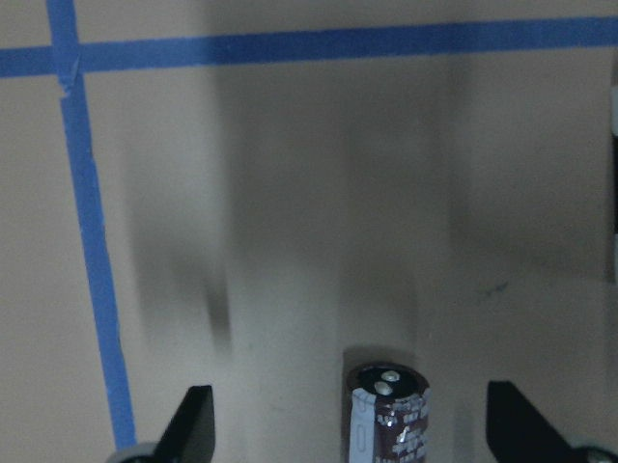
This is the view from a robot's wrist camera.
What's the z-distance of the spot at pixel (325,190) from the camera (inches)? 6.6 inches.
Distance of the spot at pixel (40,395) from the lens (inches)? 7.4 inches.
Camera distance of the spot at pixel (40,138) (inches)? 6.5 inches.
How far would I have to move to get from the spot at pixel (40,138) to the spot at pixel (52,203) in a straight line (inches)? 1.0 inches.
